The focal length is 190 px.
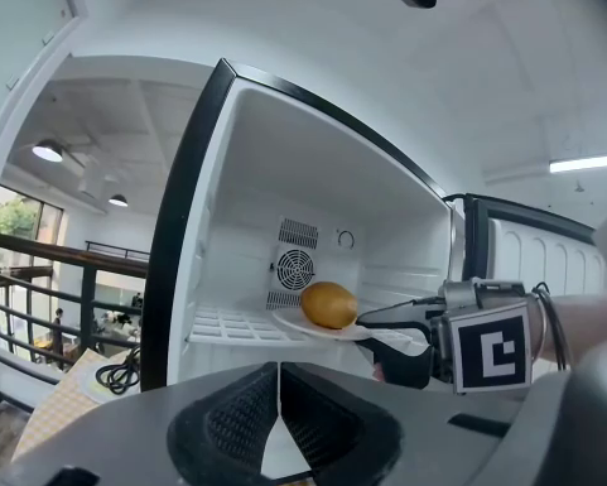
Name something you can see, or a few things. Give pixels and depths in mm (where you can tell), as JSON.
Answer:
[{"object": "wire shelf", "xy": [225, 323]}, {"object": "yellow-orange fruit", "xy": [330, 306], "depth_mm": 251}, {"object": "cable", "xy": [119, 374]}, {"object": "white plate", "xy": [297, 323], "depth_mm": 238}]

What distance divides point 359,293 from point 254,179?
0.342 m

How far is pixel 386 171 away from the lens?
0.256m

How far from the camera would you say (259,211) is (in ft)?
1.195

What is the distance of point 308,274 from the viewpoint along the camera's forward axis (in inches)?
15.87

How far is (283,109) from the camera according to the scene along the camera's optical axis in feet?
0.584

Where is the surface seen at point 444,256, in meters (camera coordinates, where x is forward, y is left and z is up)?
(0.301, -0.247, -0.018)

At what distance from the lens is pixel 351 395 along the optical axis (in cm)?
6.4

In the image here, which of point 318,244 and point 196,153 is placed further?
point 318,244

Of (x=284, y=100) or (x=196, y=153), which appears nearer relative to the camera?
(x=196, y=153)

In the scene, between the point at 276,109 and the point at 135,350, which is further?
the point at 135,350

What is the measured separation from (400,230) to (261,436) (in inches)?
16.21

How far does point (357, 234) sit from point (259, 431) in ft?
1.483

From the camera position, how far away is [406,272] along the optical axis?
14.04 inches

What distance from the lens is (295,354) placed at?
14.30 inches

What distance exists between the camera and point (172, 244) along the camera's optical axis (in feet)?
0.376

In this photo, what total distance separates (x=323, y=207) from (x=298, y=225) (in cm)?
6.7

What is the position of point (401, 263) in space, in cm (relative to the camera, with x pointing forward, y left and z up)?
(37.1, -20.0, -3.7)
